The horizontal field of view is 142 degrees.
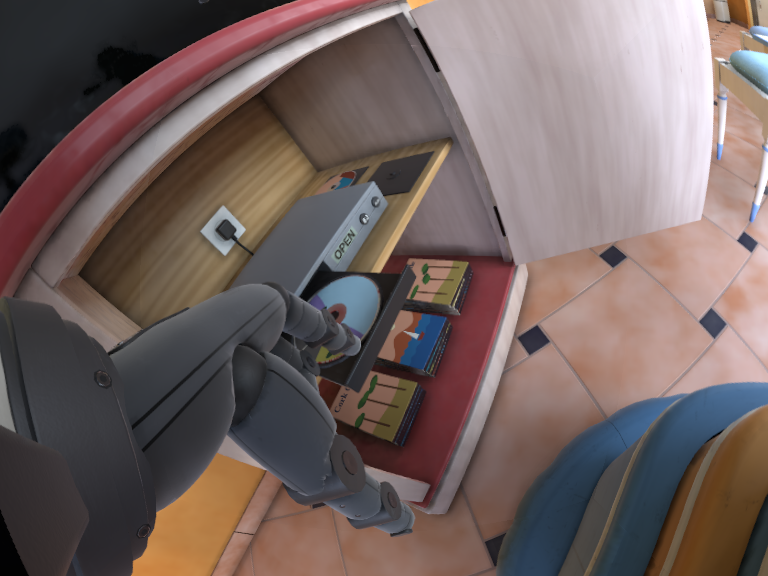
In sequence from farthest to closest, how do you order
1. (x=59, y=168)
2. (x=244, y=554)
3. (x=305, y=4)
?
(x=244, y=554) > (x=305, y=4) > (x=59, y=168)

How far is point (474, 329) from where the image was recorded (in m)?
0.699

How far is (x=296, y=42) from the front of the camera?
239 millimetres

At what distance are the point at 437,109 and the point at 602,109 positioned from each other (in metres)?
0.322

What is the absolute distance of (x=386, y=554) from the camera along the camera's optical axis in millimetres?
541

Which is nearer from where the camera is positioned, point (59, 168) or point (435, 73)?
point (59, 168)

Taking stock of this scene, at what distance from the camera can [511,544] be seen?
33.4cm

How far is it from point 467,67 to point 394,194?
0.850ft

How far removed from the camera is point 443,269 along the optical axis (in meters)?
0.792

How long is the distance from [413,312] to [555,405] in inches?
16.12

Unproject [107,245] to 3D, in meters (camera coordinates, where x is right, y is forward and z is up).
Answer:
(-0.545, 0.436, 0.084)

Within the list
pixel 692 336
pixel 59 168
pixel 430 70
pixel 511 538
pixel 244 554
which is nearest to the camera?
pixel 59 168

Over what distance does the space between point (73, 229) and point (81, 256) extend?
0.998ft

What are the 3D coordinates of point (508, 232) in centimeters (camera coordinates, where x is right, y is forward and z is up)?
(28.6, 66.7, 12.8)

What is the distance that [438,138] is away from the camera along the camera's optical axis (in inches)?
23.11

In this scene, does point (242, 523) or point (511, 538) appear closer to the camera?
point (511, 538)

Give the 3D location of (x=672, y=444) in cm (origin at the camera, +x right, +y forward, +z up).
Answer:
(20.8, 13.3, -11.3)

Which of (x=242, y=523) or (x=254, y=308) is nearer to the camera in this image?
(x=254, y=308)

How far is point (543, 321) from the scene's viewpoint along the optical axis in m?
0.742

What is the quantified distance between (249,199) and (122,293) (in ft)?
1.218

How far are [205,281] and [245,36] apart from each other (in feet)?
1.873

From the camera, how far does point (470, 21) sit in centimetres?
34.7

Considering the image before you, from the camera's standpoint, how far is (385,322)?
0.968ft
